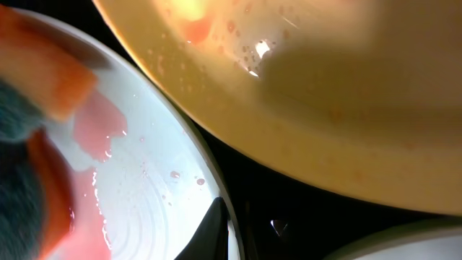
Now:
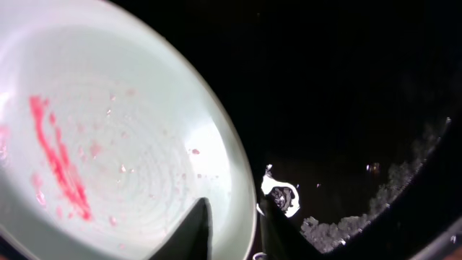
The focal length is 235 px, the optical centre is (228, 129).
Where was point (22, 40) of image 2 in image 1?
[163, 219]
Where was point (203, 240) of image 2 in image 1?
on the gripper
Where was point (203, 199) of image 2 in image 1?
on the gripper
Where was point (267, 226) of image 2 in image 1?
on the gripper
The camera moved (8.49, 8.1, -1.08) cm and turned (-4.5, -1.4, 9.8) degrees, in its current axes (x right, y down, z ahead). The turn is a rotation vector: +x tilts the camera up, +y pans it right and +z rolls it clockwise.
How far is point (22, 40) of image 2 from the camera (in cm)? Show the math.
In image 1: (163, 219)
Lens distortion: small
Without the rotation = (163, 219) rotated by (4.5, 1.4, -9.8) degrees = (185, 207)
Disparity in y = 207 - 40 = 167 px
Pixels from centre = 207 - 129 = 78 px
Depth = (focal length × move down - pixels from centre × move ahead) / disparity = (235 × 8.1 - 78 × (-1.08)) / 167 = (1903.5 - (-84.24)) / 167 = 1987.74 / 167 = 11.9 cm
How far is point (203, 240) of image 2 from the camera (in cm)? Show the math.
In image 1: it moves with the camera, so can't triangulate
Depth by eye ≈ 7.6 cm
